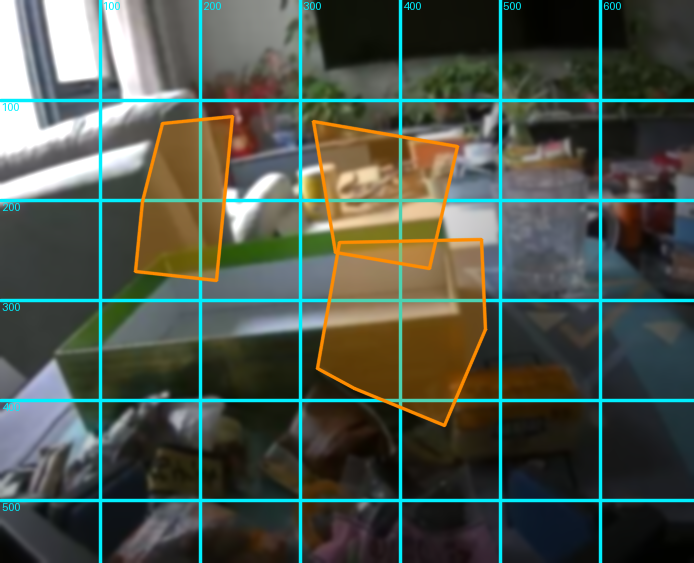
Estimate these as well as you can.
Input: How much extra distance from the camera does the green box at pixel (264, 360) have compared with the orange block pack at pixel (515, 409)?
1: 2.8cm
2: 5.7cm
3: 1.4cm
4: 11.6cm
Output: 2
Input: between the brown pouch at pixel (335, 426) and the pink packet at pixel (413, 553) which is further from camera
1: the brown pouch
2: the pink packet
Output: 1
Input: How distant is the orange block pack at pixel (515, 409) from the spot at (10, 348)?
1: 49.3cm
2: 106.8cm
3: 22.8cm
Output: 2
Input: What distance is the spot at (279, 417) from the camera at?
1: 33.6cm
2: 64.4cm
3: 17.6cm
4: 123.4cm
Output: 1
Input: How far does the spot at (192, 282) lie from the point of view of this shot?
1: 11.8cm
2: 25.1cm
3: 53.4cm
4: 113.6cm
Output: 3
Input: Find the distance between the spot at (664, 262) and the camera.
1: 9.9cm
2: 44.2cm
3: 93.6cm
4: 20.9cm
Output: 3
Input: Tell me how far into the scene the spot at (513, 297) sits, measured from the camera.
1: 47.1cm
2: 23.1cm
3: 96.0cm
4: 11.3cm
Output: 1
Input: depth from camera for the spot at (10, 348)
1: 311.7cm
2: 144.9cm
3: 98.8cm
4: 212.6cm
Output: 3
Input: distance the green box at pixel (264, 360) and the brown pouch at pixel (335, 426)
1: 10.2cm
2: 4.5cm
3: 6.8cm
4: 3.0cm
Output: 3
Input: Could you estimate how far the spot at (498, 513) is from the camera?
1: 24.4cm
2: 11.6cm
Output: 1
